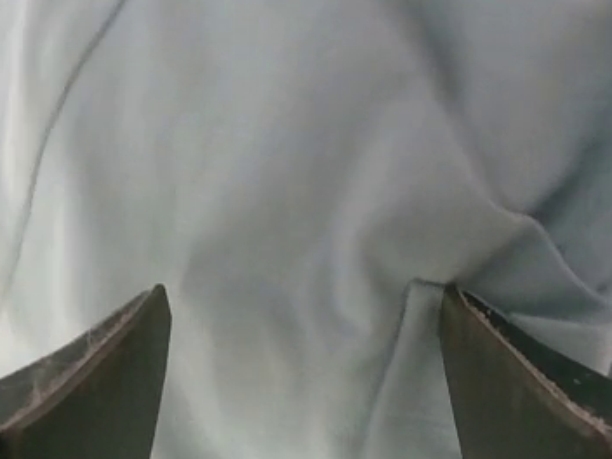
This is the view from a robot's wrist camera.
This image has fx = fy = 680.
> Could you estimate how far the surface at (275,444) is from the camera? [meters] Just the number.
0.167
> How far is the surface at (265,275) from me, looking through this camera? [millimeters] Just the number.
158
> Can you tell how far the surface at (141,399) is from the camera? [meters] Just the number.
0.127
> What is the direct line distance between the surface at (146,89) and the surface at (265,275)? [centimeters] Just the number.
5.2
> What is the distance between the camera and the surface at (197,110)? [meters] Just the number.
0.157
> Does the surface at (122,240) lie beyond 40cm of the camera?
No
